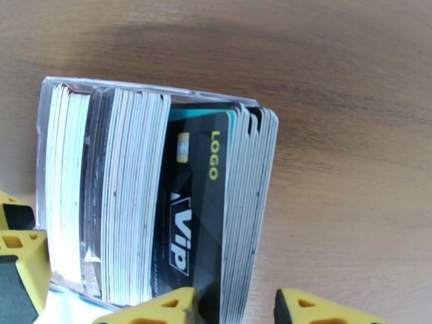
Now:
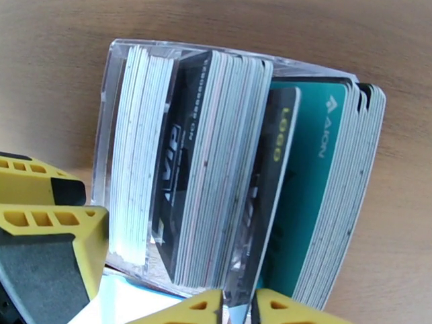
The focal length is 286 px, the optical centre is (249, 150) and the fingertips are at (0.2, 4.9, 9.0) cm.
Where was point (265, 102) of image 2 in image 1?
[164, 134]
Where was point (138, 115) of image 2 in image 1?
[63, 149]
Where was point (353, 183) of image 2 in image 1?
[250, 204]
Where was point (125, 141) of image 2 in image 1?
[54, 172]
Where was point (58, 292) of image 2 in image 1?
[9, 306]
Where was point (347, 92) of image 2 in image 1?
[236, 117]
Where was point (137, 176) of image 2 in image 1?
[66, 204]
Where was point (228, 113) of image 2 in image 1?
[130, 147]
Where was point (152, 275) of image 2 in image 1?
[90, 292]
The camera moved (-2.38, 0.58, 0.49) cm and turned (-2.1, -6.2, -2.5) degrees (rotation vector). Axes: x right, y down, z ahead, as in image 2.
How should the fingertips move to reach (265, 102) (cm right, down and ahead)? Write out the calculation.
In image 1: (164, 134)
Lens distortion: small
Corrected for the turn = (164, 134) rotated by (2.1, 6.2, 2.5) degrees = (198, 121)
Parallax in x = 198 - 265 = -67 px
Pixels from centre = 198 - 249 = -51 px
Depth = (focal length * move right - pixels from centre * move ahead) / parallax = (286 * (-2.38) - (-51) * 0.49) / (-67) = (-680.68 - (-24.99)) / (-67) = -655.69 / (-67) = 9.8 cm
Right of the camera = (x - centre x) * depth / focal length = (265 - 249) * 9.8 / 286 = 0.5 cm
Down from the camera = (y - centre y) * depth / focal length = (102 - 150) * 9.8 / 286 = -1.6 cm
Offset = (right, down, depth) - fingertips = (0.5, -1.6, 9.8) - (0.2, 4.9, 9.0) = (0.3, -6.5, 0.8) cm
Would the fingertips close on that exact spot? no
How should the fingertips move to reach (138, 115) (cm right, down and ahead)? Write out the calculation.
In image 1: (63, 149)
Lens distortion: too large to triangulate
Depth ~ 9.9 cm
Right of the camera ~ -4.1 cm
Down from the camera ~ -1.3 cm
Offset = (right, down, depth) - fingertips = (-4.1, -1.3, 9.9) - (0.2, 4.9, 9.0) = (-4.3, -6.2, 0.9) cm
Would the fingertips close on that exact spot? no
